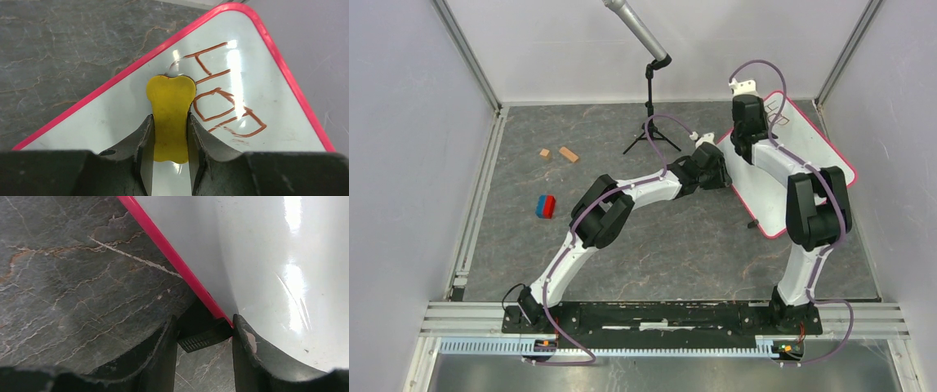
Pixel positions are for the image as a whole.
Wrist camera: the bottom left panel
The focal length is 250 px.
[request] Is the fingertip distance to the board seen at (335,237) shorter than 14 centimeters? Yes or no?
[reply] yes
